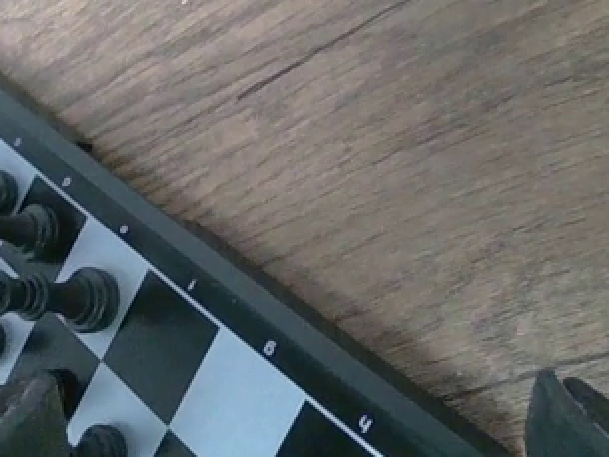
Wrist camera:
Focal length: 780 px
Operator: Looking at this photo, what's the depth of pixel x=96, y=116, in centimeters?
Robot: 27 centimeters
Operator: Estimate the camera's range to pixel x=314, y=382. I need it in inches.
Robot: 8 inches
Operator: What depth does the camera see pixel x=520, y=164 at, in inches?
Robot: 8 inches
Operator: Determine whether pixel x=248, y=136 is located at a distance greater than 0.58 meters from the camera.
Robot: no
